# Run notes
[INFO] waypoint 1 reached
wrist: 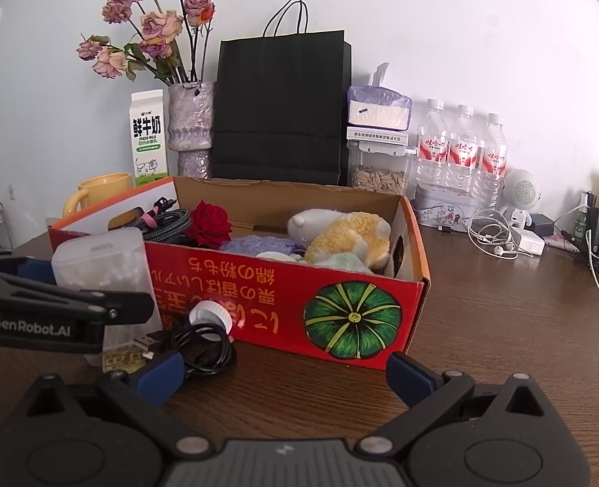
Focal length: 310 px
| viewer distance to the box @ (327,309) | 0.180 m |
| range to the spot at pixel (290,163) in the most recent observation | 0.555 m |
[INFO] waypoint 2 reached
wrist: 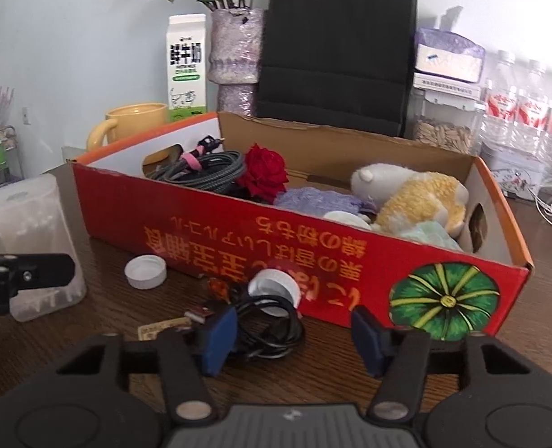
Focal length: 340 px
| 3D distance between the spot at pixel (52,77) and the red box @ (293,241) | 1.368 m |
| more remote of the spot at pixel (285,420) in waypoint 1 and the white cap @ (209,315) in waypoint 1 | the white cap @ (209,315) in waypoint 1 |
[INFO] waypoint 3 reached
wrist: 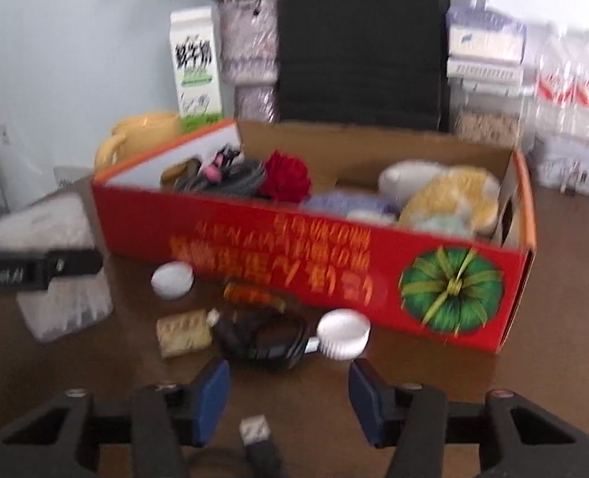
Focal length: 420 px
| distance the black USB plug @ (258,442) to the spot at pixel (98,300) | 0.153 m |
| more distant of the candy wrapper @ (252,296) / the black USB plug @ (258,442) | the candy wrapper |
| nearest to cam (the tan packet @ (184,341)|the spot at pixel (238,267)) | the tan packet @ (184,341) |
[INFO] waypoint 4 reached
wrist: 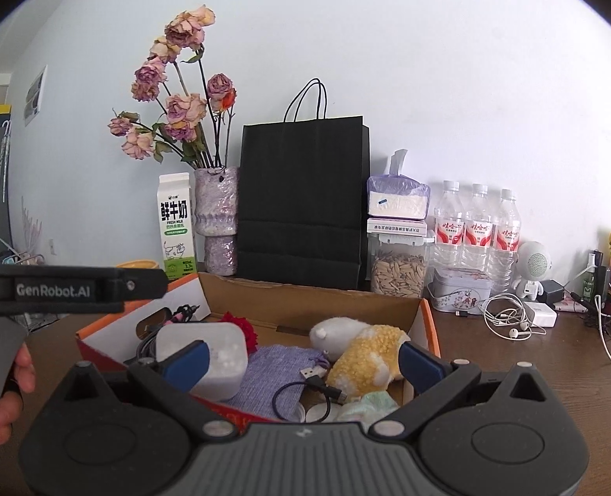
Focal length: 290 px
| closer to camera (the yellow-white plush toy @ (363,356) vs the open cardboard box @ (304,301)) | the yellow-white plush toy |
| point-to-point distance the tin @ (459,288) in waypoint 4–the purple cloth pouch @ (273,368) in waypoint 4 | 0.341 m |
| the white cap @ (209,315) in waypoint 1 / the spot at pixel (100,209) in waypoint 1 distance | 0.211 m |
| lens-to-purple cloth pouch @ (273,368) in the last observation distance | 0.268 m |
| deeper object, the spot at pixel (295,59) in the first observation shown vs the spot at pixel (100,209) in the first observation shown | the spot at pixel (295,59) in the first observation shown |
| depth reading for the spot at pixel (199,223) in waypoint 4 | 0.600 m |
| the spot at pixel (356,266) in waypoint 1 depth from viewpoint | 0.220 m |
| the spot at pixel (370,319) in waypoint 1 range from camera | 0.175 m |
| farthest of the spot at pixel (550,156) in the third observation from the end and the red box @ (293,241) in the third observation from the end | the spot at pixel (550,156) in the third observation from the end |
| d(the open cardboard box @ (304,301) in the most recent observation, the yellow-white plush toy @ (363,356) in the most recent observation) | 0.146 m |
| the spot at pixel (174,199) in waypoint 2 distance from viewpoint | 0.196 m |
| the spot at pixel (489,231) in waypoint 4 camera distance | 0.480 m |
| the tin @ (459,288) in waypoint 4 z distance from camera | 0.439 m |
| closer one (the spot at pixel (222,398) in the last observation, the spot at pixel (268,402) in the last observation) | the spot at pixel (222,398) in the last observation |
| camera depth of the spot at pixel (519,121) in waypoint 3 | 0.482 m |
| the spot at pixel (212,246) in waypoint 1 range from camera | 0.320 m |
